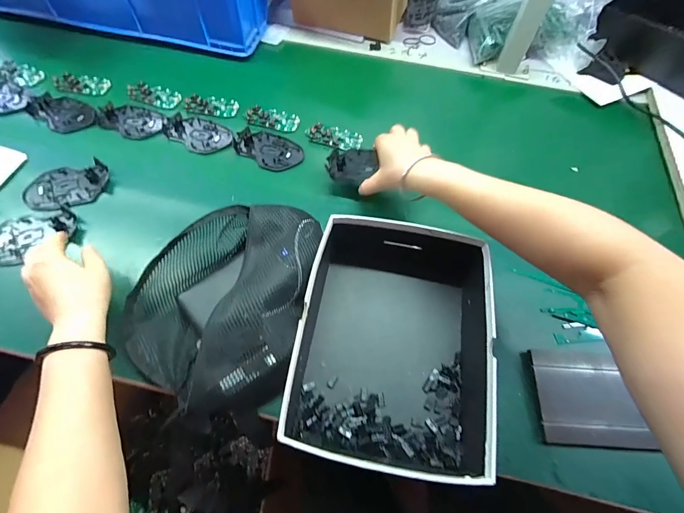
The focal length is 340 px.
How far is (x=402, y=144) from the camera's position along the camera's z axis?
0.449 m

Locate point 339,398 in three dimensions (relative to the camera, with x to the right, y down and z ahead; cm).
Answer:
(-0.3, 16.1, 38.8)

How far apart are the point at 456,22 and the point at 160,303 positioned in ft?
2.612

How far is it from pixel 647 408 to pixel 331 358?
0.286m

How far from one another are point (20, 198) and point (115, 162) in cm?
13.4

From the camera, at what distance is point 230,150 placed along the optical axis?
0.570 meters

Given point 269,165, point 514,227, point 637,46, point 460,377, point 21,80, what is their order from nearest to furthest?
point 514,227
point 460,377
point 269,165
point 21,80
point 637,46

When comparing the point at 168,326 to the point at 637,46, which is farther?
the point at 637,46

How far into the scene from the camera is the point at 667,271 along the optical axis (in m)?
0.257

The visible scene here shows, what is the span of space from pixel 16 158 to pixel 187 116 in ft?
0.848

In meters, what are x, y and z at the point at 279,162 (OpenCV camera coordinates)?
(-0.103, -0.153, 0.557)

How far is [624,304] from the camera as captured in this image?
26.3cm

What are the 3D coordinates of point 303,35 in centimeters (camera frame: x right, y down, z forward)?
(-8.3, -47.7, 73.7)

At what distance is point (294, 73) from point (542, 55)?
1.735 ft

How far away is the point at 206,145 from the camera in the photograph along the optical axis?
572 millimetres

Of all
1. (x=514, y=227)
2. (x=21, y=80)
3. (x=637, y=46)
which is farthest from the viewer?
(x=637, y=46)

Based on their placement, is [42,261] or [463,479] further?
[42,261]

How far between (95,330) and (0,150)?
0.402 metres

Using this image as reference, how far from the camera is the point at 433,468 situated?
0.348m

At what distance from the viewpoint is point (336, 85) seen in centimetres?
77.9

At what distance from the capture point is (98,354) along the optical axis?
335mm

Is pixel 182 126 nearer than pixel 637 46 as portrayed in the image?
Yes

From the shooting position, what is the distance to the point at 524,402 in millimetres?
399
